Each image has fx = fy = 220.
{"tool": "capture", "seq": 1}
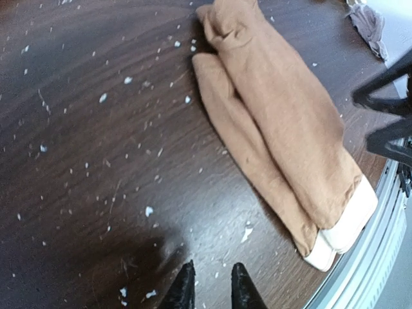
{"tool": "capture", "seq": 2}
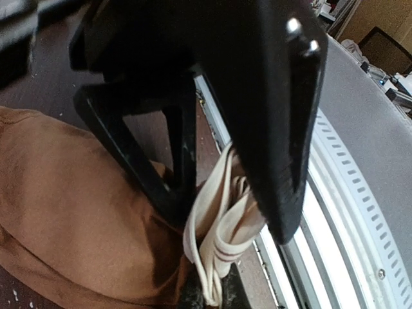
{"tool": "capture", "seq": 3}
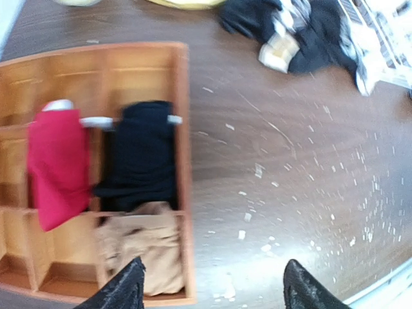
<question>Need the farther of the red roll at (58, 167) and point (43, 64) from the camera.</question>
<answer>My answer is point (43, 64).</answer>
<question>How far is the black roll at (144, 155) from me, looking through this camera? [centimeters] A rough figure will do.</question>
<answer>About 18 centimetres.</answer>
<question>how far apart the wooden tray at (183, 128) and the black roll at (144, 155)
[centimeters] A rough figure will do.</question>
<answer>It comes to 4 centimetres.</answer>
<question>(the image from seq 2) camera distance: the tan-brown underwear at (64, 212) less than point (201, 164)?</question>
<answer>Yes.</answer>
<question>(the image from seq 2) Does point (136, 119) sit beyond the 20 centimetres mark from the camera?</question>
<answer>No.</answer>
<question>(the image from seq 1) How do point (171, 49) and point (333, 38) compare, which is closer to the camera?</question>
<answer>Point (171, 49), I think.</answer>
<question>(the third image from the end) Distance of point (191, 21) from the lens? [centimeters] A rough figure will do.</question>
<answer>Around 15 centimetres.</answer>
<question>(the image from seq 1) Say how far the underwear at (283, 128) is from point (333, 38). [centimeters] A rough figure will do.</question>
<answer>It comes to 24 centimetres.</answer>
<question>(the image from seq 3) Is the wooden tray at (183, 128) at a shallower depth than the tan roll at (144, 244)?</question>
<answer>No.</answer>
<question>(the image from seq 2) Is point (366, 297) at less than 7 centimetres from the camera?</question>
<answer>No.</answer>
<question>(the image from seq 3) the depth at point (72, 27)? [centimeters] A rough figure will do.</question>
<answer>Approximately 23 centimetres.</answer>
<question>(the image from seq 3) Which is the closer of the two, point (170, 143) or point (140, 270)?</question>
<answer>Point (140, 270) is the nearer one.</answer>
